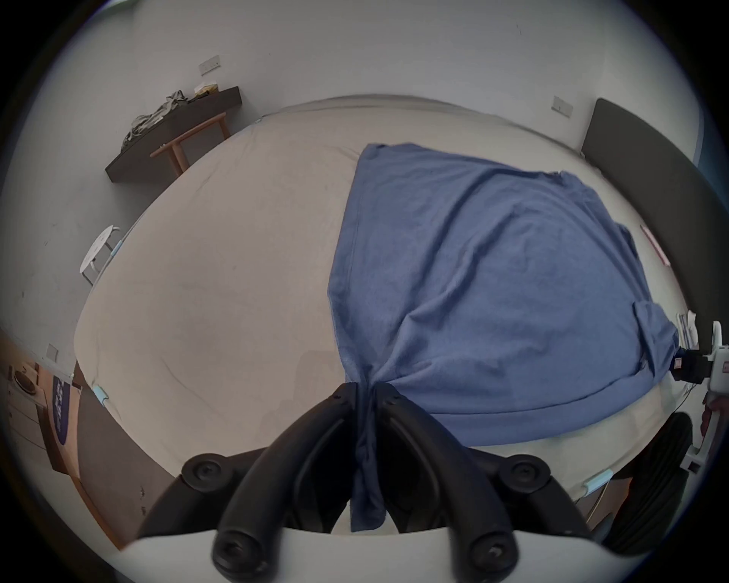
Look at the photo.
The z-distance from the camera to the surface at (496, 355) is 15.2 cm.
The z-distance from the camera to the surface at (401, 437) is 6.6 cm.
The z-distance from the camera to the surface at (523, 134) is 64.6 cm.
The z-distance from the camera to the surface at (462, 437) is 12.2 cm.
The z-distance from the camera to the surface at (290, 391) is 15.4 cm.
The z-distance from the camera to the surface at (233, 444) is 12.7 cm.
